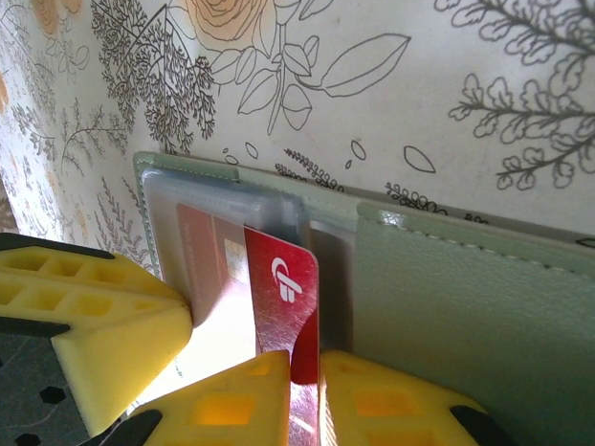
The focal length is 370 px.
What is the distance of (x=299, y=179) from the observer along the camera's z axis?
90 millimetres

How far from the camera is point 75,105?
19.2cm

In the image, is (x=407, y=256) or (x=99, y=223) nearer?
(x=407, y=256)

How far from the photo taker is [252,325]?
0.334 feet

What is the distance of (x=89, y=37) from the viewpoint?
15.4 centimetres

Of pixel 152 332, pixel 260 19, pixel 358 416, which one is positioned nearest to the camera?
pixel 358 416

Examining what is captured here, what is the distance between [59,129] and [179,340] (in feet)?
0.574

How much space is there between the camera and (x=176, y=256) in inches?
4.80

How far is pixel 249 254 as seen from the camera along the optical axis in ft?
0.300

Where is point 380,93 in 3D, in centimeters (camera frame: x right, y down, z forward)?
(1.5, -2.4, 6.9)

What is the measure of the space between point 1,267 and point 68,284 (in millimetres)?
21

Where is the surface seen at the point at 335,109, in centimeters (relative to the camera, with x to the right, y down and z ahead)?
(0.8, -2.3, 7.7)

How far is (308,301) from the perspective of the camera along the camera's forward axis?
8.2 centimetres

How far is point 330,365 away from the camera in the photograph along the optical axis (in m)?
0.079

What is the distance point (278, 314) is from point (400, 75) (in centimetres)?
5.9

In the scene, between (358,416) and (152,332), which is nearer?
(358,416)

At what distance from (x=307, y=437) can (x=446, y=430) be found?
5.5 cm

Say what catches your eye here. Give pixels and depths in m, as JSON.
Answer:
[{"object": "red credit card", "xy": [282, 296], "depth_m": 0.087}]
